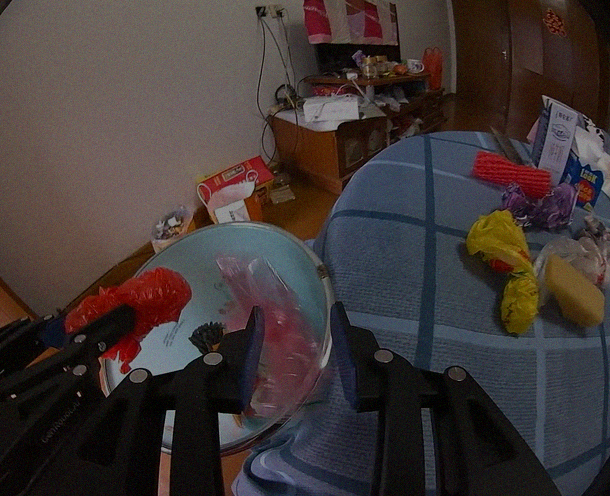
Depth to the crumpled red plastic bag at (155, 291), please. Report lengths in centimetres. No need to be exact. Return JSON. {"result_cm": 13}
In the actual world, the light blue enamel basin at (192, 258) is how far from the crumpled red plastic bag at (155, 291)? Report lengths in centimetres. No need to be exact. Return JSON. {"result_cm": 14}
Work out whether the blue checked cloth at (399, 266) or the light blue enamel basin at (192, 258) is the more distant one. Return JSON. {"result": "light blue enamel basin"}
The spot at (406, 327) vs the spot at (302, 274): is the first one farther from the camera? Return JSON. {"result": false}
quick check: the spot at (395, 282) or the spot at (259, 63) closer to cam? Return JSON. {"result": "spot at (395, 282)"}
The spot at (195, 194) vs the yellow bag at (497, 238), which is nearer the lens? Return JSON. {"result": "yellow bag at (497, 238)"}
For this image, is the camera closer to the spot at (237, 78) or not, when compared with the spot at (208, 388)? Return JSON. {"result": false}
